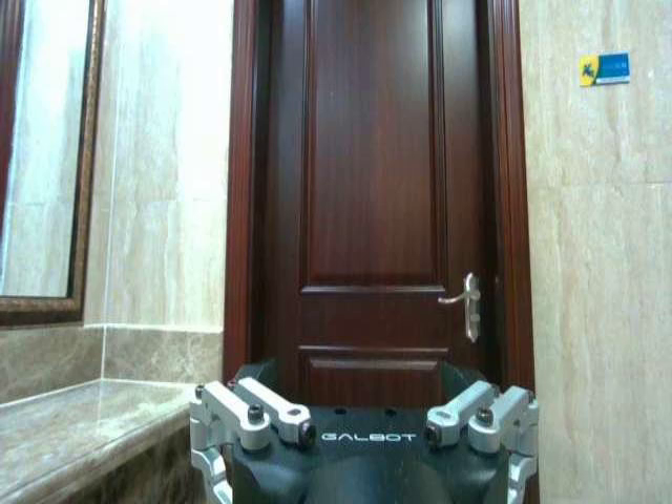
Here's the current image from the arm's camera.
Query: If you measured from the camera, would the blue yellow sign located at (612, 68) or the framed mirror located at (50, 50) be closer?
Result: The blue yellow sign.
